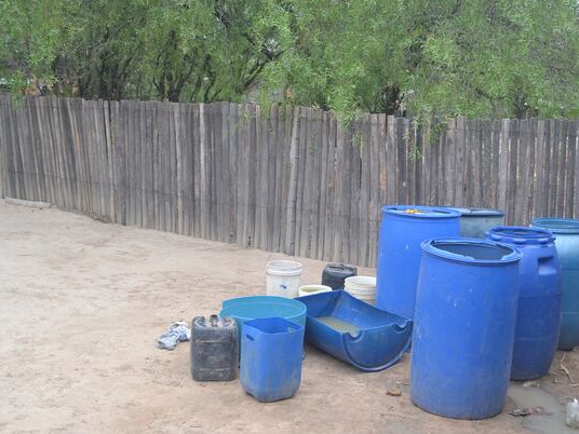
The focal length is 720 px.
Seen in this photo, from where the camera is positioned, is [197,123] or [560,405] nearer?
[560,405]

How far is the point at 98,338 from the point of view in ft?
19.9

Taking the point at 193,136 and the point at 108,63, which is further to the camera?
the point at 108,63

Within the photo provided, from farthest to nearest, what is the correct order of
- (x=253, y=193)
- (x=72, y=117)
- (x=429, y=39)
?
(x=72, y=117), (x=253, y=193), (x=429, y=39)

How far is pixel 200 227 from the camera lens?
10.5 metres

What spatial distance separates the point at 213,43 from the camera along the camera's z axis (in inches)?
440

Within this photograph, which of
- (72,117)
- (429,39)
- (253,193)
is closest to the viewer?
(429,39)

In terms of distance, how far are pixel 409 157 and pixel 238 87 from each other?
544cm

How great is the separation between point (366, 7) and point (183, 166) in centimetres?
363

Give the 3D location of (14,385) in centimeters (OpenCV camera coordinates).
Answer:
(-190, 117, 508)

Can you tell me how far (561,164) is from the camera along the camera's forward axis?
7.11m

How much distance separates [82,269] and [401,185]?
12.6 feet

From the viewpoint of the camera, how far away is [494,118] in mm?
8574

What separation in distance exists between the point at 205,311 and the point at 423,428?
116 inches

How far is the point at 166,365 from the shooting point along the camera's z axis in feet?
18.1

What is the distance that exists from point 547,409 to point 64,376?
3.41 meters

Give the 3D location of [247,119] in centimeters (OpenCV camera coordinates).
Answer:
(-54, -129, 962)

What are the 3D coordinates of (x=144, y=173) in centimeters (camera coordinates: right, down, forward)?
(-221, -66, 1117)

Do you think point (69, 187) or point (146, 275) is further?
point (69, 187)

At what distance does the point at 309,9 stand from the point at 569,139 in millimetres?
3702

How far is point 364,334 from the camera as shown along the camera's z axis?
5332 millimetres

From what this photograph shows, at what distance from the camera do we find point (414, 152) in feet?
26.5

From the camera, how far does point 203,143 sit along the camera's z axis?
33.7ft
